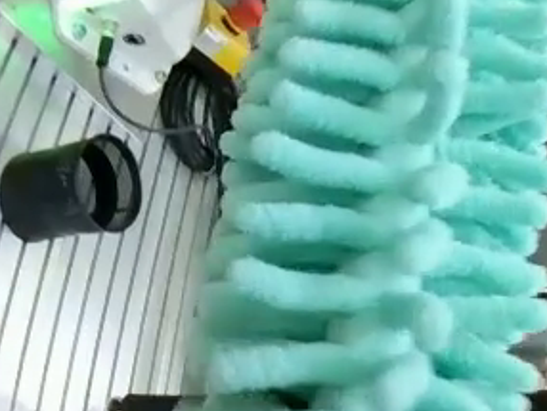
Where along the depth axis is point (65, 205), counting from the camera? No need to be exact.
About 550 mm from the camera.
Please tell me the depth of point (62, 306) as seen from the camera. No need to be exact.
That's 627 mm.
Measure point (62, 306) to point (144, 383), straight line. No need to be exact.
Roughly 142 mm in a straight line.
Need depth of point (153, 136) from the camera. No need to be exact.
Its depth is about 780 mm.
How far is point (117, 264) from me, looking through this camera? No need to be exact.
Roughly 703 mm.
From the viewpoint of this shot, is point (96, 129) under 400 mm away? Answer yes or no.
No
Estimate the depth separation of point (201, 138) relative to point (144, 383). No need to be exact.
By about 114 mm.
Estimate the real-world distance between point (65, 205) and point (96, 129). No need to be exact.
It comes to 160 mm.
